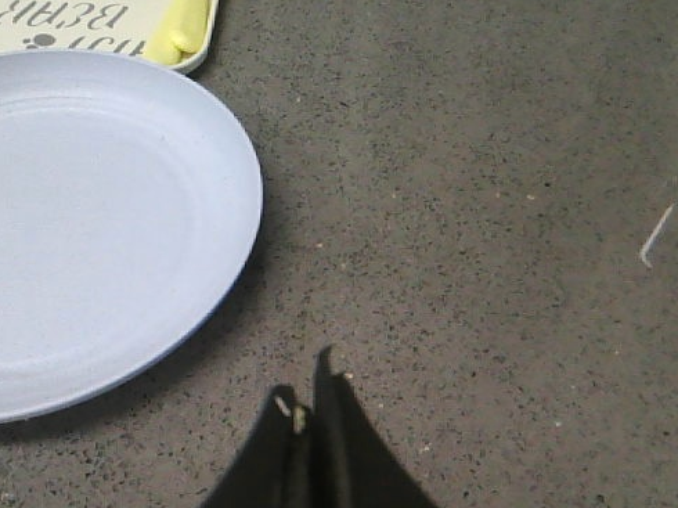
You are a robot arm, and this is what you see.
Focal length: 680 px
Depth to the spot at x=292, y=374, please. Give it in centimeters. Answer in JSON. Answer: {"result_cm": 29.8}
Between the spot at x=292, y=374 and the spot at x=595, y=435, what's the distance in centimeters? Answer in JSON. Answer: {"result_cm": 12.9}
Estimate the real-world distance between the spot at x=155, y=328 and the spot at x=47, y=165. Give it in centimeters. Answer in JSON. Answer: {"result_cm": 12.4}
